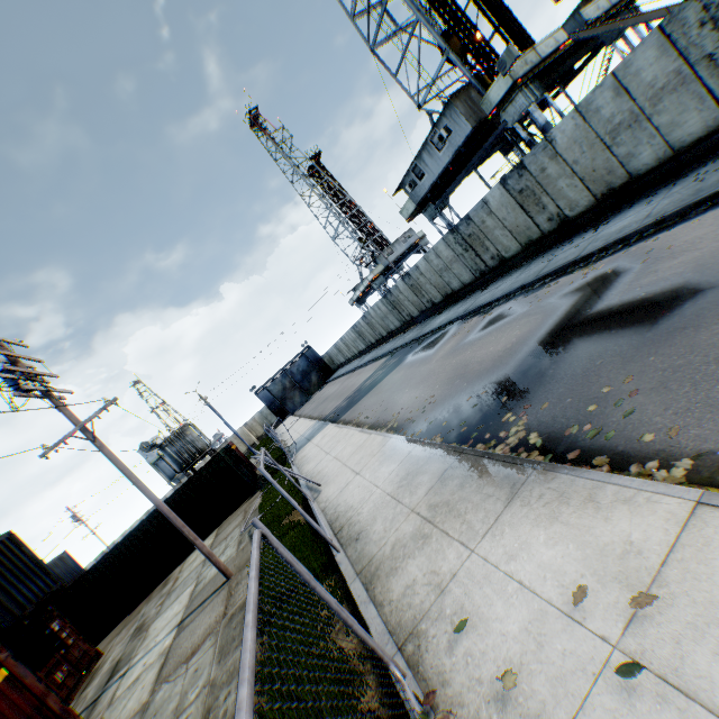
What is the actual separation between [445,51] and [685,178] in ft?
53.7

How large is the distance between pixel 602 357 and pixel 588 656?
467 cm

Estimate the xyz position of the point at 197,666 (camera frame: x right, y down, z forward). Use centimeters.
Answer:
(-331, 626, 732)

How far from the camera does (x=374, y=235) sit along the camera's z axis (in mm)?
55062

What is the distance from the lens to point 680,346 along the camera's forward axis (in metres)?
4.86

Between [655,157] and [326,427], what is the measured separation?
17.0 metres

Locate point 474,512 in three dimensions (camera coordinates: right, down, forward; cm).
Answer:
(156, 207, 486)

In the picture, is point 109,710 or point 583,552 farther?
point 109,710

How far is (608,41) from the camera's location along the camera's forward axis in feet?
65.7

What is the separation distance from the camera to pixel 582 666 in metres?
2.61

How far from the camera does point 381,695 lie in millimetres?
3965

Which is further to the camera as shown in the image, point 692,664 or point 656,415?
point 656,415

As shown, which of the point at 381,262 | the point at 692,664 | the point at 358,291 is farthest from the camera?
the point at 358,291

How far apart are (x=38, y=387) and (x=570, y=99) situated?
29.9 m

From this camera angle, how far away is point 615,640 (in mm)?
2590

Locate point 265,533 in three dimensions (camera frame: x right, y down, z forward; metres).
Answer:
(-0.87, 1.62, 3.35)

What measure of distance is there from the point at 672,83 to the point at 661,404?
9.92 metres

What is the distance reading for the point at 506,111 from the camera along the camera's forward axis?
56.9ft

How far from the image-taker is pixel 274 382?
54.2m

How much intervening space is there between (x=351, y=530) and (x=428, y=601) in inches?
126

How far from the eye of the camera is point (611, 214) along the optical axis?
1196 cm

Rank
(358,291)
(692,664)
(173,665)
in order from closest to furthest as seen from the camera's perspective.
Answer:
(692,664) → (173,665) → (358,291)

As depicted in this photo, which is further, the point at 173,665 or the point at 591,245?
the point at 591,245
